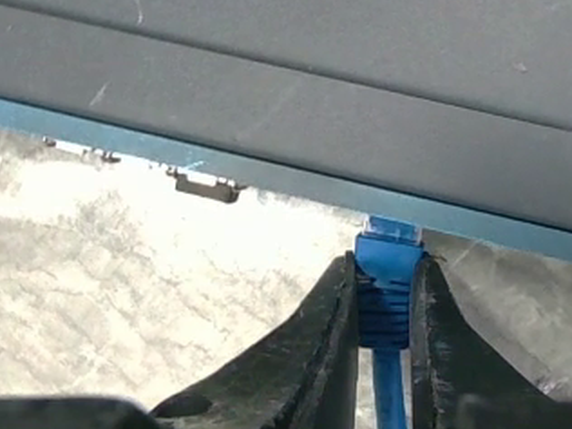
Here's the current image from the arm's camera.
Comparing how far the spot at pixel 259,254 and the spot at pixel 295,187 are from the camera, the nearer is the spot at pixel 295,187.
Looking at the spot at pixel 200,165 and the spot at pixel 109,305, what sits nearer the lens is the spot at pixel 200,165.
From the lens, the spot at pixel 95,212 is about 17.6 cm away.
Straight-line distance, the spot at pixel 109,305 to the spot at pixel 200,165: 6.9 cm.
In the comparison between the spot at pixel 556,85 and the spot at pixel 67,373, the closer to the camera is the spot at pixel 556,85.
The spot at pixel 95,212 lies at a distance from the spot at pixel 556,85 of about 11.3 cm.
